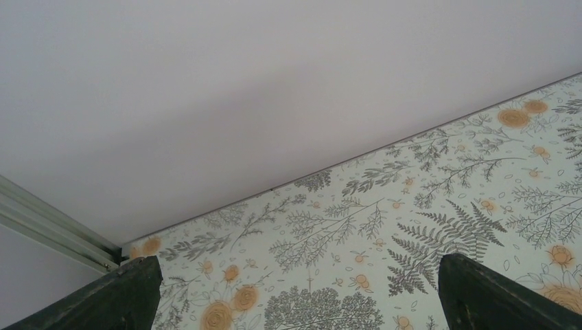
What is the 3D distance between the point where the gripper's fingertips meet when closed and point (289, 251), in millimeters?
299

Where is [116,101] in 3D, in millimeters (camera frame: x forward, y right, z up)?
(311, -186, 66)

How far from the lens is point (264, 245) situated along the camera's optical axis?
398mm

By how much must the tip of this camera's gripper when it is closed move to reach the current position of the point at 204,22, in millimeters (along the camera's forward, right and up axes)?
(185, -85, 168)

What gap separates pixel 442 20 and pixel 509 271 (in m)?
0.287

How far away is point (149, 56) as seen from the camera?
0.948ft

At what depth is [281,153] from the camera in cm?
42.4

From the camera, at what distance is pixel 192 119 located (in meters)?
0.351

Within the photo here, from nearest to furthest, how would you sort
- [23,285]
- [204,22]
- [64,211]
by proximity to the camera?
[204,22], [23,285], [64,211]

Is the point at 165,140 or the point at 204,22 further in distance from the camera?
the point at 165,140

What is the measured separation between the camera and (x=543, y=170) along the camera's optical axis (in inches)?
14.74

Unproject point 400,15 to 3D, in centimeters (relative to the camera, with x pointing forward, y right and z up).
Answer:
(32.2, 11.8, 16.2)

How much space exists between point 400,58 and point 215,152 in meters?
0.263

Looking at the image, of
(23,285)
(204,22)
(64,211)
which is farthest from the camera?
(64,211)

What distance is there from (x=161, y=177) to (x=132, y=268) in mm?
340

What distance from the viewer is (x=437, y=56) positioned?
376mm

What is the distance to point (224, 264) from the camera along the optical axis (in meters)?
0.393

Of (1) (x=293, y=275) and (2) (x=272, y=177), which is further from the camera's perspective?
(2) (x=272, y=177)

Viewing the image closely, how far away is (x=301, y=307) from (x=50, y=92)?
34.4 cm

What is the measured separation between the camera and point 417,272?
0.333 m

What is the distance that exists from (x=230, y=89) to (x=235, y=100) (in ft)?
0.049

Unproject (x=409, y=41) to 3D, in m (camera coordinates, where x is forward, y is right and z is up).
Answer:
(0.351, 0.139, 0.145)

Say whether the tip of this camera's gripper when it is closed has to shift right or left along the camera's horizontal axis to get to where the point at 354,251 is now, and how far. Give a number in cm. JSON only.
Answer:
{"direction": "right", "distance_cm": 7.5}

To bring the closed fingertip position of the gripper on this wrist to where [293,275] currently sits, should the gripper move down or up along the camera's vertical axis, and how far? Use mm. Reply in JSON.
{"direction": "down", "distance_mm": 102}

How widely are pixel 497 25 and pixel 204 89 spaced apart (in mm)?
363

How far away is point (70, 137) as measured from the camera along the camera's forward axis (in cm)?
32.4

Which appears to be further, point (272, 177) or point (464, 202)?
point (272, 177)
